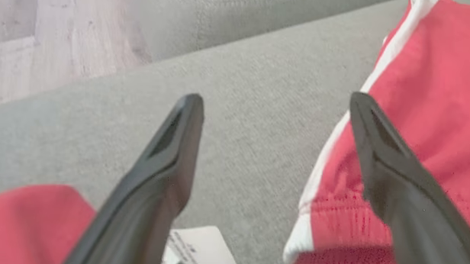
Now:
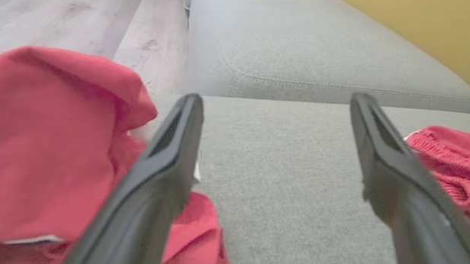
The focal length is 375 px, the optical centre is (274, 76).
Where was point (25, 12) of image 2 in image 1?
out of view
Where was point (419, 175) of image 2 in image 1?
on the gripper
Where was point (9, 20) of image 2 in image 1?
out of view
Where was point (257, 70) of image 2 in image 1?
out of view
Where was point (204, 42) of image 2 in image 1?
out of view
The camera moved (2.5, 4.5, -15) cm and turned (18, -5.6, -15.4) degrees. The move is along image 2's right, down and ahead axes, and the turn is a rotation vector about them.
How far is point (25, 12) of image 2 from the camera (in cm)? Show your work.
Same point in image 1: out of view, so can't triangulate
Depth by eye ≈ 159.3 cm
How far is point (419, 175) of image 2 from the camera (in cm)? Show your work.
Same point in image 1: it moves with the camera, so can't triangulate
Depth by eye ≈ 8.9 cm
